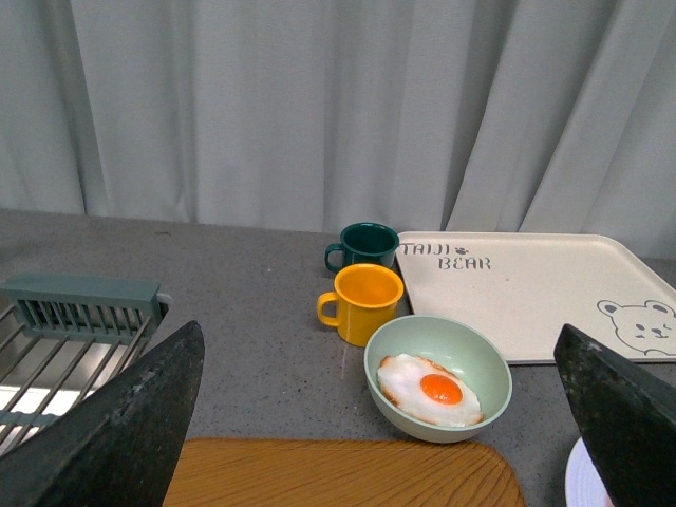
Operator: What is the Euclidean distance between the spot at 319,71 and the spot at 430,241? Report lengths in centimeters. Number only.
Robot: 30.2
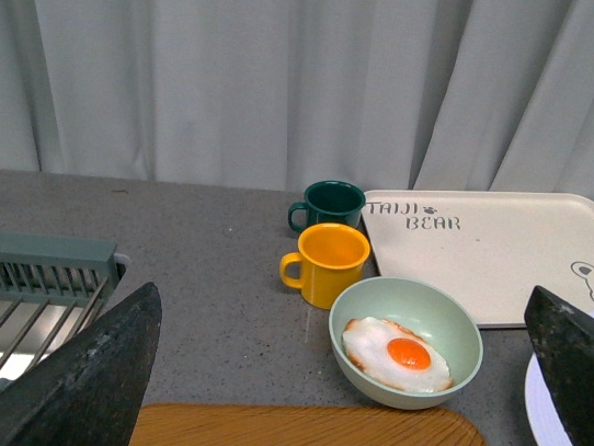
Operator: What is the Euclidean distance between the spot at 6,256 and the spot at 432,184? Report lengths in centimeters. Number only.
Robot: 58.3
